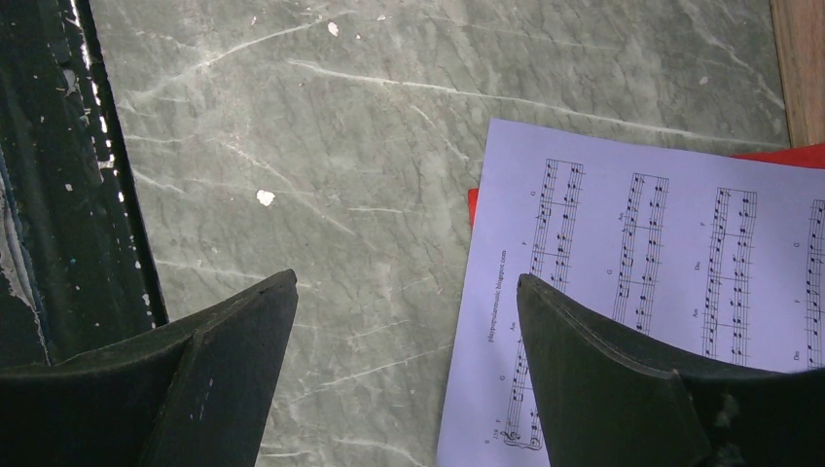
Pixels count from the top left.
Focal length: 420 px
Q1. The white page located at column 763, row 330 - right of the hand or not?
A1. yes

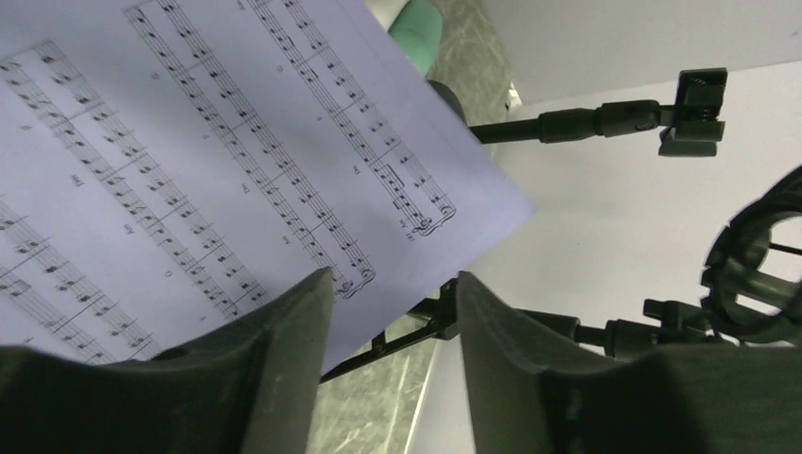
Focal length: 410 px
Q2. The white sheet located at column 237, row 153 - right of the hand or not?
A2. no

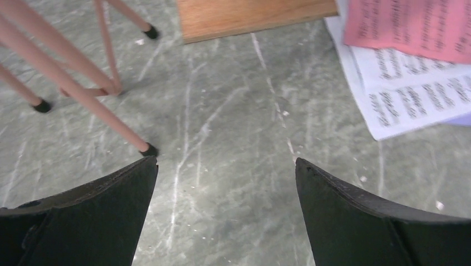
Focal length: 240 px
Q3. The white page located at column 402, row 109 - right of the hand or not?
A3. yes

